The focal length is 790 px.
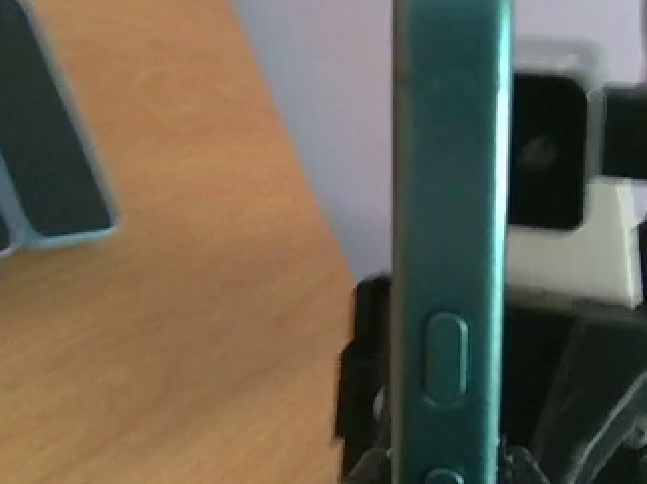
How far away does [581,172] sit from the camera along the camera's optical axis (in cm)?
18.0

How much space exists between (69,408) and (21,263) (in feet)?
0.24

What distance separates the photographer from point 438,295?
62 millimetres

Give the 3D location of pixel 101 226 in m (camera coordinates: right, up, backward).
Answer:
(-0.118, 0.009, -0.448)

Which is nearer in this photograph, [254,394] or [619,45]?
[254,394]

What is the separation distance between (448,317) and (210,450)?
0.44 m

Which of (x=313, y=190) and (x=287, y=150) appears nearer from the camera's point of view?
(x=287, y=150)

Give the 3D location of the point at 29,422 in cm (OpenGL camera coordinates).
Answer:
(-12.8, -7.9, -37.2)

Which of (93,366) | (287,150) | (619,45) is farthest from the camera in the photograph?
(287,150)

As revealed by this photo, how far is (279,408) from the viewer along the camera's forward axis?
0.56m

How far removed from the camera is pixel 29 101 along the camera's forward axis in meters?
0.44

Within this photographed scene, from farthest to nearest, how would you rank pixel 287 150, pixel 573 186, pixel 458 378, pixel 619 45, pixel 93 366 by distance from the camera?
pixel 287 150 > pixel 619 45 > pixel 93 366 > pixel 573 186 > pixel 458 378

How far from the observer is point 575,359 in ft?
0.53

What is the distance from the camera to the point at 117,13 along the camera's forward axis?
1.893ft

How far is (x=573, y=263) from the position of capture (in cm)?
19.0

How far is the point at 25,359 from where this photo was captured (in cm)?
38.5

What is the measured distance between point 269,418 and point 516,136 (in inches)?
15.65

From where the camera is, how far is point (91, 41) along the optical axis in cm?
53.5

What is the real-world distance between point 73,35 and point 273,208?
0.717 ft

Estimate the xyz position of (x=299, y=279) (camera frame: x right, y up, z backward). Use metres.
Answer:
(-0.018, -0.030, -0.664)

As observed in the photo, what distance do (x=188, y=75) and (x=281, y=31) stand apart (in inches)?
7.44

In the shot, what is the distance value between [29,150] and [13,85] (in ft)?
0.12
